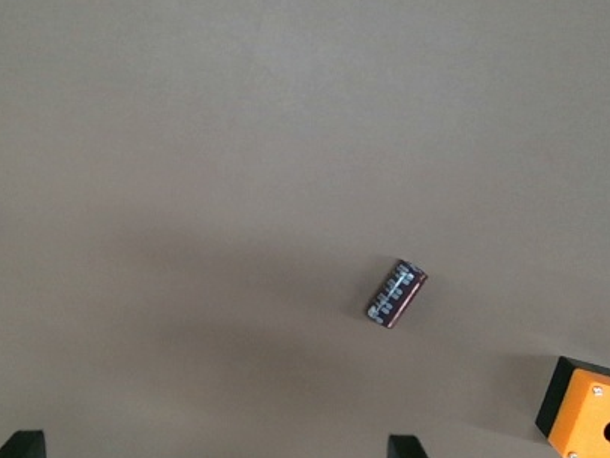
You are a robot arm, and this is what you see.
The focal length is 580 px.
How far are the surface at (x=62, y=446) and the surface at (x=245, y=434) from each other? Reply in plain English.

The real-world distance between the surface at (x=62, y=446) and the surface at (x=245, y=434) is approximately 7.7 inches.

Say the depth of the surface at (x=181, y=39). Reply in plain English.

Seen from the camera, the surface at (x=181, y=39) lies at a depth of 20.8 inches.

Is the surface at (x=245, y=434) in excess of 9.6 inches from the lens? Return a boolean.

True

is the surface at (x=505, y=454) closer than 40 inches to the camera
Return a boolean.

True

